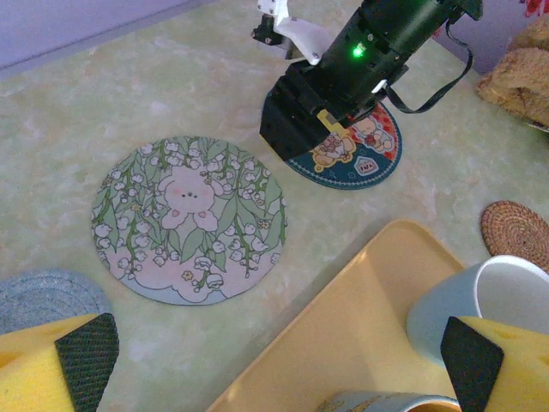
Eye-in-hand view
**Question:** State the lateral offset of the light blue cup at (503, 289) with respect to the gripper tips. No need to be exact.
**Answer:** right by 18 centimetres

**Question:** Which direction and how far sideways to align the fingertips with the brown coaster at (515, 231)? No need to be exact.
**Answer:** right by 28 centimetres

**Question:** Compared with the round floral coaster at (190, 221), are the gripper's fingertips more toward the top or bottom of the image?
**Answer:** bottom

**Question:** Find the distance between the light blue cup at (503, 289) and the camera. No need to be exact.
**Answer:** around 27 centimetres

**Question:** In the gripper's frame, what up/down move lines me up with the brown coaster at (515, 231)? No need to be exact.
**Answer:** down by 15 centimetres

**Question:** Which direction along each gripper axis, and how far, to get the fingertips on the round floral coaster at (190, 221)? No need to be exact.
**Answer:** left by 8 centimetres, down by 10 centimetres and forward by 20 centimetres

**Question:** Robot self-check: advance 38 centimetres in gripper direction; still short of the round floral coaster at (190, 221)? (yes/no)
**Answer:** no

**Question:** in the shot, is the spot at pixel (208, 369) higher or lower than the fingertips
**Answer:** lower

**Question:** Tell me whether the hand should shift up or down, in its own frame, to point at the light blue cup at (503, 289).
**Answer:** down

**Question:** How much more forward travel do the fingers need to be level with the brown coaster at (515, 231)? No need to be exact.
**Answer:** around 27 centimetres

